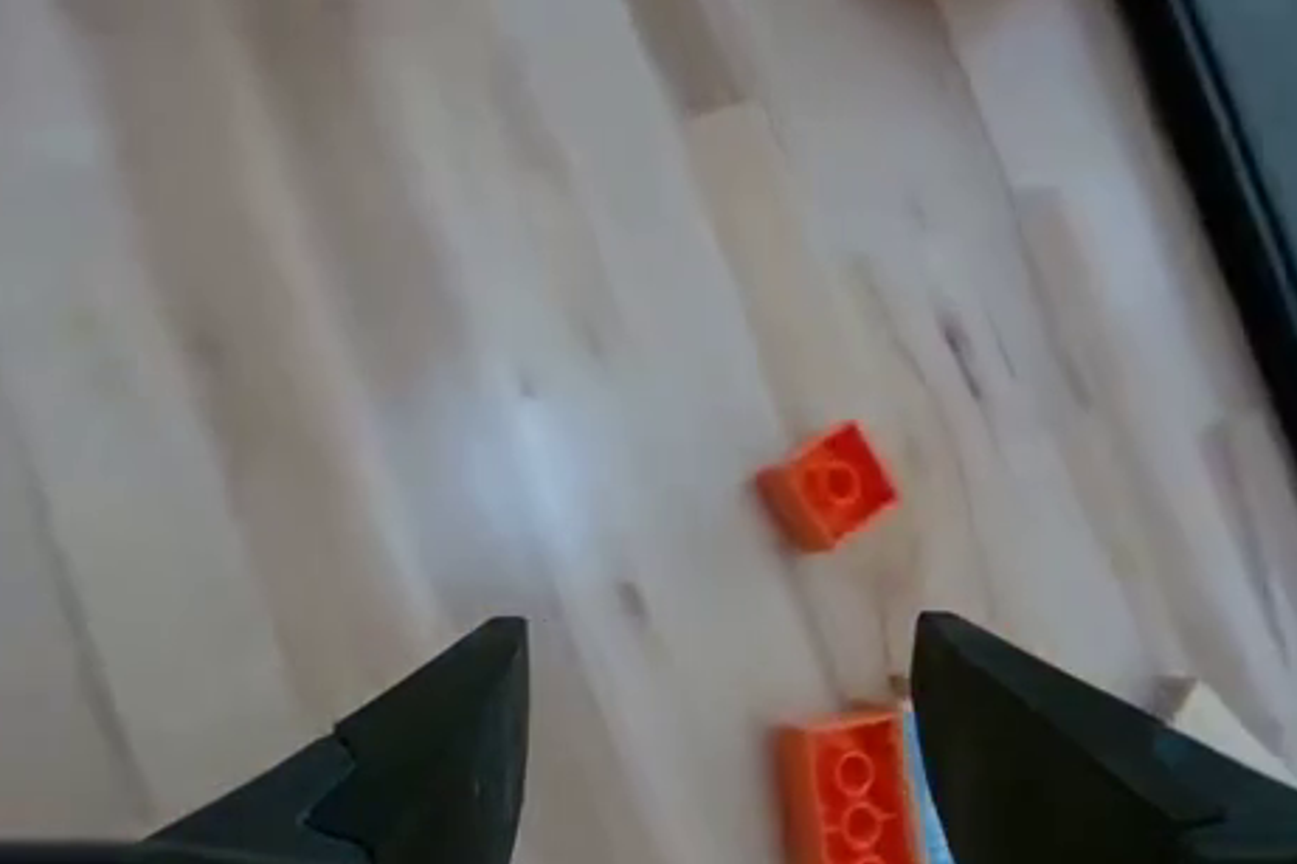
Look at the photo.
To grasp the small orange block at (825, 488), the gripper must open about thirty-eight millimetres.
